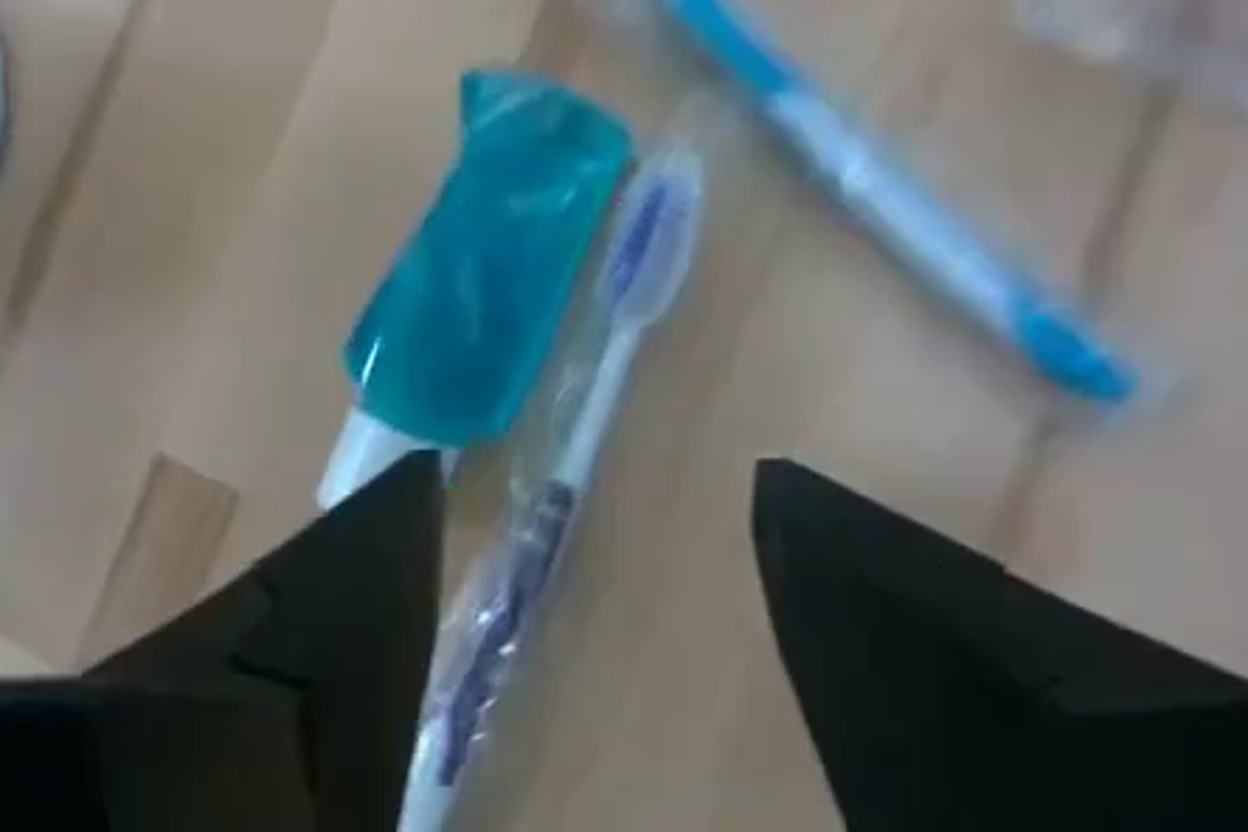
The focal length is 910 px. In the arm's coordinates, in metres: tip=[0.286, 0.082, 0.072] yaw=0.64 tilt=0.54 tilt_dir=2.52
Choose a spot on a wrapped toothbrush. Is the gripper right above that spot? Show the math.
Wrapped toothbrush: at (563, 453)
Going straight down, the gripper lands at: (635, 490)
Error right in the image ≈ -0.013 m
Error up in the image ≈ 0.007 m
Image right, in the arm's axes = (cos(yaw), sin(yaw)) = (cos(0.64), sin(0.64)) = (0.802, 0.597)
Image up, in the arm's axes = (-sin(yaw), cos(yaw)) = (-0.597, 0.802)
Move = error right * image right + error up * image up = -0.013 * (0.802, 0.597) + 0.007 * (-0.597, 0.802) = (-0.015, -0.002) m
Target = tip + move = (0.286, 0.082) + (-0.015, -0.002) = (0.271, 0.080) m
Distance to move = sqrt((-0.015)^2 + (-0.002)^2) = 0.015 m
Lined up (within 0.02 m)? 0.015 < 0.02, so yes
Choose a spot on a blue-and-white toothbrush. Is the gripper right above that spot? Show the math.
Blue-and-white toothbrush: at (791, 102)
Going straight down, the gripper lands at: (635, 490)
Error right in the image ≈ 0.031 m
Error up in the image ≈ 0.072 m
Image right, in the arm's axes = (cos(yaw), sin(yaw)) = (cos(0.64), sin(0.64)) = (0.802, 0.597)
Image up, in the arm's axes = (-sin(yaw), cos(yaw)) = (-0.597, 0.802)
Move = error right * image right + error up * image up = 0.031 * (0.802, 0.597) + 0.072 * (-0.597, 0.802) = (-0.018, 0.076) m
Target = tip + move = (0.286, 0.082) + (-0.018, 0.076) = (0.268, 0.158) m
Distance to move = sqrt((-0.018)^2 + 0.076^2) = 0.078 m
Lined up (within 0.02 m)? 0.078 >= 0.02, so no
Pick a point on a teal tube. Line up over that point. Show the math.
Teal tube: at (468, 274)
Going straight down, the gripper lands at: (635, 490)
Error right in the image ≈ -0.028 m
Error up in the image ≈ 0.040 m
Image right, in the arm's axes = (cos(yaw), sin(yaw)) = (cos(0.64), sin(0.64)) = (0.802, 0.597)
Image up, in the arm's axes = (-sin(yaw), cos(yaw)) = (-0.597, 0.802)
Move = error right * image right + error up * image up = -0.028 * (0.802, 0.597) + 0.040 * (-0.597, 0.802) = (-0.046, 0.015) m
Target = tip + move = (0.286, 0.082) + (-0.046, 0.015) = (0.240, 0.097) m
Distance to move = sqrt((-0.046)^2 + 0.015^2) = 0.048 m
Lined up already (within 0.02 m)? 0.048 >= 0.02, so no
